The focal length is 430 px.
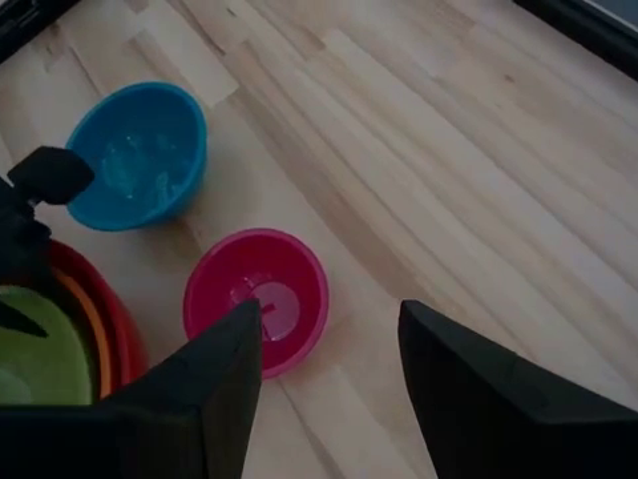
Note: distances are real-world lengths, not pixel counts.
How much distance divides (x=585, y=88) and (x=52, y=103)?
1.870 ft

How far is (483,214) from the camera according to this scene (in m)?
0.360

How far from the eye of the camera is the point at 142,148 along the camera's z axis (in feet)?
1.417

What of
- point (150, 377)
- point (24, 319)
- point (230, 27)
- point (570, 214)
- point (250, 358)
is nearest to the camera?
point (150, 377)

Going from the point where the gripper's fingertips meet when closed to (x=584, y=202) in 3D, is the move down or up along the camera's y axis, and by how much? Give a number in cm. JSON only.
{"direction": "up", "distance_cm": 4.7}

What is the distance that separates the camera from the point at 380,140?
1.311ft

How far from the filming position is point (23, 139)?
497 millimetres

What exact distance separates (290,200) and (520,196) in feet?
0.632

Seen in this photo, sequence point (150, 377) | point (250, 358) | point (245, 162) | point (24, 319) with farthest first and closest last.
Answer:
point (245, 162)
point (24, 319)
point (250, 358)
point (150, 377)

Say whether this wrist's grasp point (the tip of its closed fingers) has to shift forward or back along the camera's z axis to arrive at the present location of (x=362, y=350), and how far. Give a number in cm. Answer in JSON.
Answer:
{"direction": "forward", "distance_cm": 23.4}

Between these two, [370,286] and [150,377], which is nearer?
[150,377]

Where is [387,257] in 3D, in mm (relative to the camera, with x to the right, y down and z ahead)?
(56, 15, 364)

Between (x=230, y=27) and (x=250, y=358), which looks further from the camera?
(x=230, y=27)

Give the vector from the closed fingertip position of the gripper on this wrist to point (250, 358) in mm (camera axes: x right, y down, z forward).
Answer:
(-16, 4, -25)

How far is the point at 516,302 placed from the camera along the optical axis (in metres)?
0.334

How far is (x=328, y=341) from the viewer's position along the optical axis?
1.151 feet

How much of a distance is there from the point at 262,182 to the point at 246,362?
13.42 inches

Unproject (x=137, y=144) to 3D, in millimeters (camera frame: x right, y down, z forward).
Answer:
(-188, -98, 431)

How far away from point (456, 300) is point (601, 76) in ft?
0.748

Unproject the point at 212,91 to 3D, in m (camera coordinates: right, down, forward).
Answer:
(-0.117, -0.160, 0.459)

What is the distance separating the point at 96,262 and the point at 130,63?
0.814ft

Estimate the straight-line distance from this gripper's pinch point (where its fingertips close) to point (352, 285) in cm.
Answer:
25.4

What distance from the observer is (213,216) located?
1.341 ft

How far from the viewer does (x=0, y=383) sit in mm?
330

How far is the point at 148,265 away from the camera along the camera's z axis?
1.331 feet

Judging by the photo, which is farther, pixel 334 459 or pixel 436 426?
pixel 334 459

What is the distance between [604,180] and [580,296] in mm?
95
